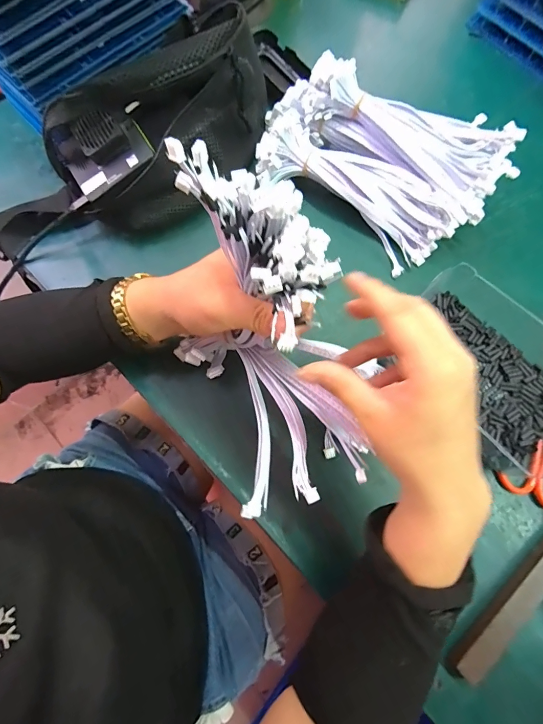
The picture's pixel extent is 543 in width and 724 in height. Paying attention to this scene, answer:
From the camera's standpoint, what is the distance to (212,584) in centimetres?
41.7

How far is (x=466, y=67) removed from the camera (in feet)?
1.65

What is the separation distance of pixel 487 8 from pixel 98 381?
1.24m

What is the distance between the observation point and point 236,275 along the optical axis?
0.24 m

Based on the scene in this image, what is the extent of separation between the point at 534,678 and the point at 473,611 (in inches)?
2.40

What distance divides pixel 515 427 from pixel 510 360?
6.9cm

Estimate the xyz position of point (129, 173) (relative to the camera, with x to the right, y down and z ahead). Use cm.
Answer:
(-13.3, -17.6, 33.5)

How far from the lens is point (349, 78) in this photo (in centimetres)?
36.8

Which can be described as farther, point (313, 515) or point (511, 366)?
point (511, 366)

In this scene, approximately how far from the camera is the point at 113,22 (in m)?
0.33

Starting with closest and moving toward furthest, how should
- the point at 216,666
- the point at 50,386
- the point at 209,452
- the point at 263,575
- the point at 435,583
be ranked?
the point at 435,583, the point at 209,452, the point at 216,666, the point at 263,575, the point at 50,386

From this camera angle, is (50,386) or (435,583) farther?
(50,386)

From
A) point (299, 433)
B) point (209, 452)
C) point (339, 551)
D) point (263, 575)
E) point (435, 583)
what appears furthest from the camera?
point (263, 575)

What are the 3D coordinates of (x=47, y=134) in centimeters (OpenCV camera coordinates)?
(-20.0, -20.4, 32.1)

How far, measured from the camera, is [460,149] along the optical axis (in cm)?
37.9

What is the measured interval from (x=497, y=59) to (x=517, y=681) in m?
0.70

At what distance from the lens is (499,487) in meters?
0.34

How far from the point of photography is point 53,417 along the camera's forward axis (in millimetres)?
1146

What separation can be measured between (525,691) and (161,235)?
52.7 cm

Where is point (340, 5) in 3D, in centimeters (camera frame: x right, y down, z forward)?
(10.2, -52.7, 53.0)

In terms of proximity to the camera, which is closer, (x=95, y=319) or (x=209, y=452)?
(x=95, y=319)

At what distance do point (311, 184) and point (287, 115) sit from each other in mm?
72

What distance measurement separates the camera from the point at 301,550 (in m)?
0.31
